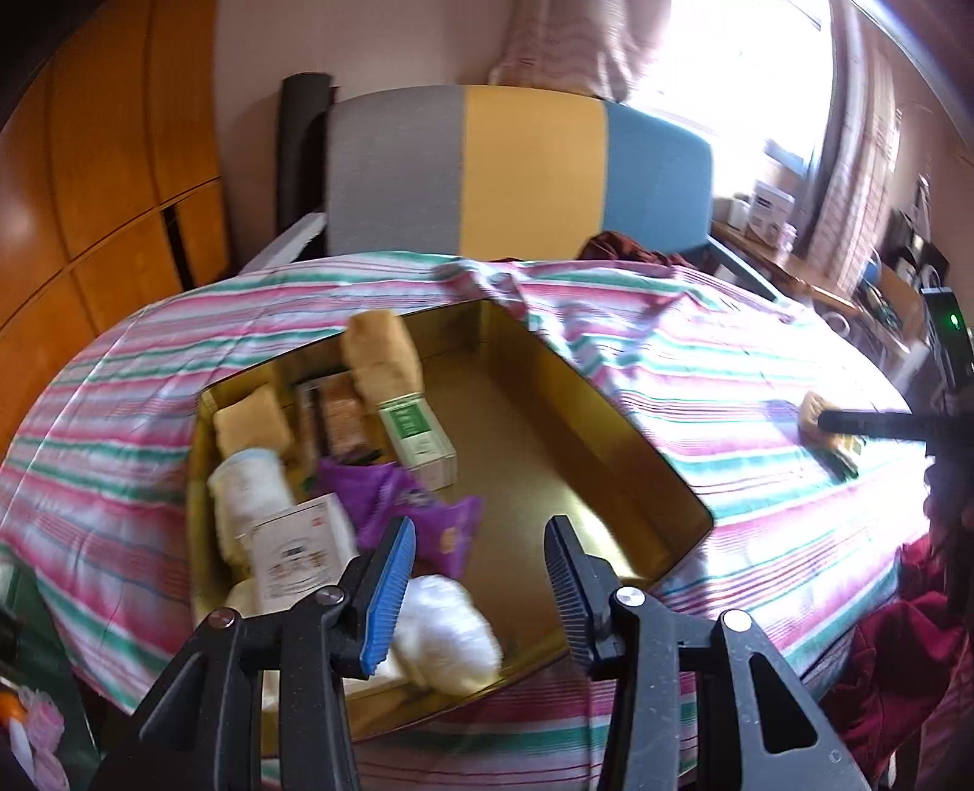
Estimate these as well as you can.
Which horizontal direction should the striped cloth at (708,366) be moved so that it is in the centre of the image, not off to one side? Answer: left
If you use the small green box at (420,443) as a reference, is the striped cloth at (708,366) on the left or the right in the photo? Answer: right
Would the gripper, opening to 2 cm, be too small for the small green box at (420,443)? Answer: yep
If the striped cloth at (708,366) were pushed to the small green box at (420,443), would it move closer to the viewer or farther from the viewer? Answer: closer
